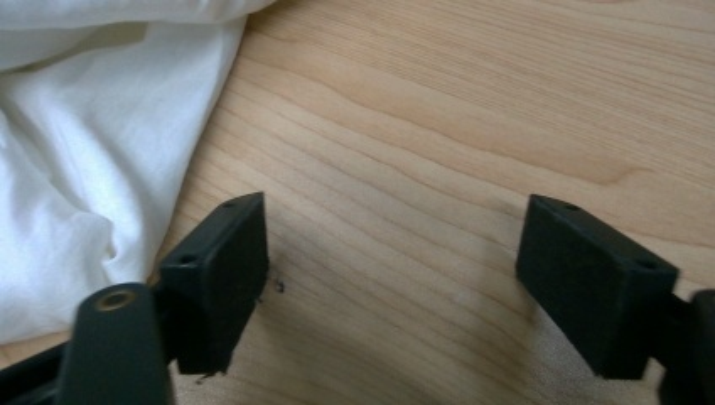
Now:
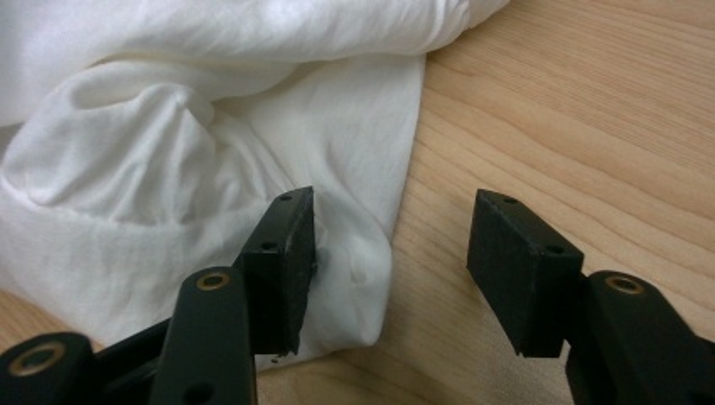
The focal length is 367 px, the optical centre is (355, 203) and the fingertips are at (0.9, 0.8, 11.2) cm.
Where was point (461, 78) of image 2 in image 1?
[283, 45]
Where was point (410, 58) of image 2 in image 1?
[215, 27]
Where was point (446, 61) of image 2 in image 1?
[268, 30]
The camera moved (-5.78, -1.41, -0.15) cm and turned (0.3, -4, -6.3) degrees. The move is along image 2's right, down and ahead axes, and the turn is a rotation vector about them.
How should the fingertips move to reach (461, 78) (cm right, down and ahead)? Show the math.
Same point in image 1: (283, 45)
Lens distortion: small
Corrected for the turn = (283, 45) rotated by (-0.3, 4, 6.3) degrees = (327, 43)
Parallax in x = 327 - 461 = -134 px
Pixels from centre = 327 - 355 = -28 px
Depth = (focal length × move right - pixels from centre × move ahead) / parallax = (367 × (-5.78) - (-28) × (-0.15)) / (-134) = (-2121.26 - 4.2) / (-134) = -2125.46 / (-134) = 15.9 cm
Right of the camera = (x - centre x) × depth / focal length = (461 - 355) × 15.9 / 367 = 4.6 cm
Down from the camera = (y - centre y) × depth / focal length = (78 - 203) × 15.9 / 367 = -5.4 cm
Offset = (right, down, depth) - fingertips = (4.6, -5.4, 15.9) - (0.9, 0.8, 11.2) = (3.7, -6.2, 4.7) cm
Is that point where the fingertips would close? no
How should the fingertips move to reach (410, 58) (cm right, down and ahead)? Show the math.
Same point in image 1: (215, 27)
Lens distortion: small
Corrected for the turn = (215, 27) rotated by (-0.3, 4, 6.3) degrees = (263, 21)
Parallax in x = 263 - 410 = -147 px
Pixels from centre = 263 - 355 = -92 px
Depth = (focal length × move right - pixels from centre × move ahead) / parallax = (367 × (-5.78) - (-92) × (-0.15)) / (-147) = (-2121.26 - 13.8) / (-147) = -2135.06 / (-147) = 14.5 cm
Right of the camera = (x - centre x) × depth / focal length = (410 - 355) × 14.5 / 367 = 2.2 cm
Down from the camera = (y - centre y) × depth / focal length = (58 - 203) × 14.5 / 367 = -5.7 cm
Offset = (right, down, depth) - fingertips = (2.2, -5.7, 14.5) - (0.9, 0.8, 11.2) = (1.3, -6.5, 3.3) cm
Is that point where the fingertips would close? no
